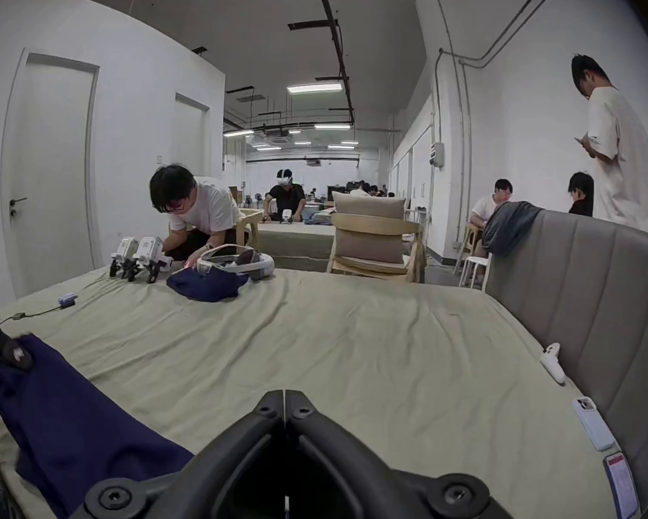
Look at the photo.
**Question:** Say the depth of the surface at (262, 248). (Unit: cm)
**Answer:** about 220.1 centimetres

**Question:** Please identify which of the surface at (388, 86) and the surface at (430, 209) is nearest the camera.
**Answer:** the surface at (430, 209)

**Question:** Work out how far the surface at (497, 221) is from the camera's viewpoint. (Unit: cm)
**Answer:** about 80.4 centimetres

**Question:** Please determine how far apart the surface at (405, 458) and the surface at (430, 209) are. (Unit: cm)
**Answer:** about 449.1 centimetres

**Question:** Estimate the camera's range to the surface at (75, 357). (Unit: cm)
**Answer:** about 32.1 centimetres

**Question:** How far is the surface at (405, 458) from where the picture was taken (cm)?
**Answer:** about 25.3 centimetres

